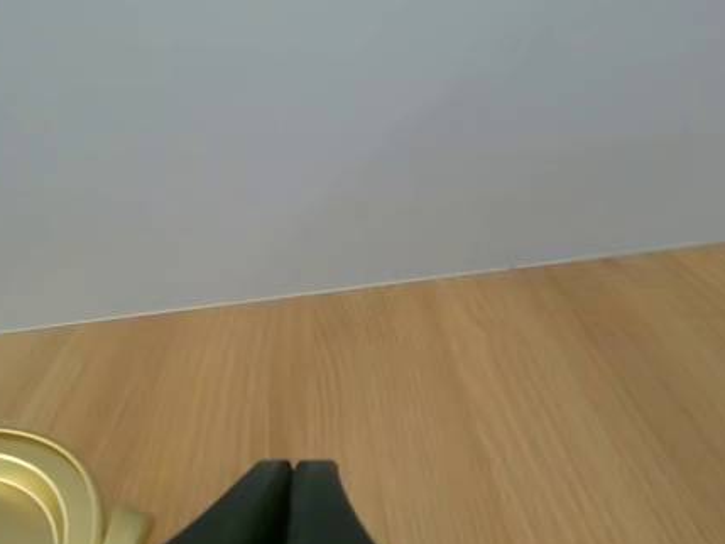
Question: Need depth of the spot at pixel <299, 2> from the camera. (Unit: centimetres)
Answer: 41.3 centimetres.

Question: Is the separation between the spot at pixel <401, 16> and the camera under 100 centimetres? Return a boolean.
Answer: True

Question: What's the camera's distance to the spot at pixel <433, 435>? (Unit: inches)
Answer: 13.4 inches.

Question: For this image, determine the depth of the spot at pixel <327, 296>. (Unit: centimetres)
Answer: 49.7 centimetres.

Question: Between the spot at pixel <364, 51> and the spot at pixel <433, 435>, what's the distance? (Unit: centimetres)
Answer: 24.4 centimetres.

